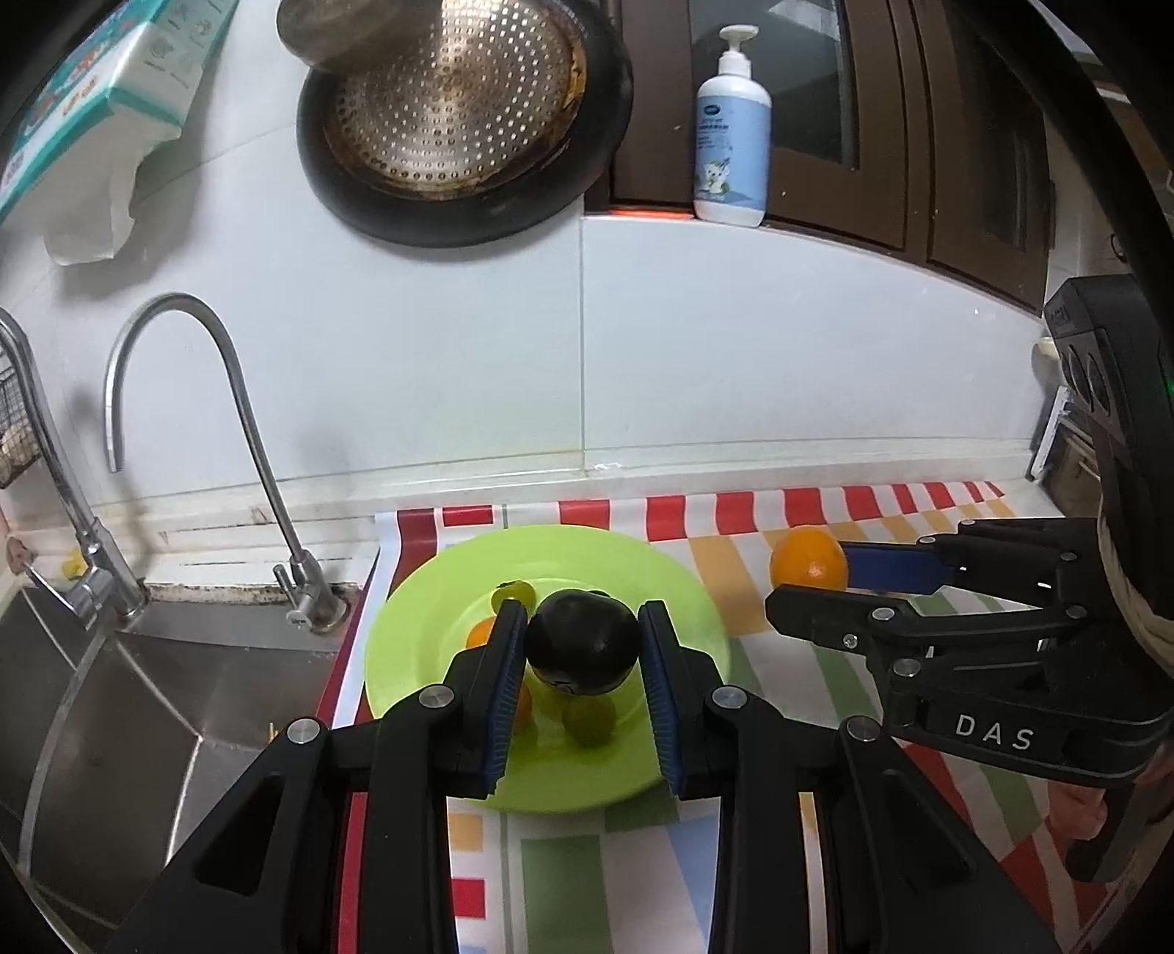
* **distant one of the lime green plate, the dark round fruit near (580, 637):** The lime green plate
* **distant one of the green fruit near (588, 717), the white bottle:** The white bottle
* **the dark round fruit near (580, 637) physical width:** 0.028 meters
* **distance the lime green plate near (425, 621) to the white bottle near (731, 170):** 0.388 meters
